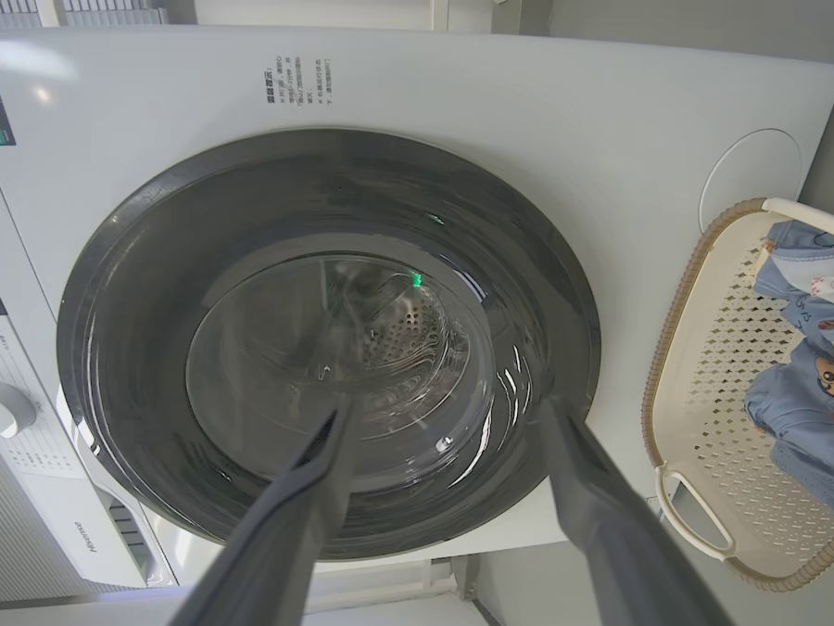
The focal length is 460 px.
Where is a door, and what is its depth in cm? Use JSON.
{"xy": [123, 279], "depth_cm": 31.5}
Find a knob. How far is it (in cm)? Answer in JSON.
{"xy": [1, 407], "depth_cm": 38.5}
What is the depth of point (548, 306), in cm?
38.6
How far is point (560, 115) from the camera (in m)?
0.343
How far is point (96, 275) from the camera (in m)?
0.307
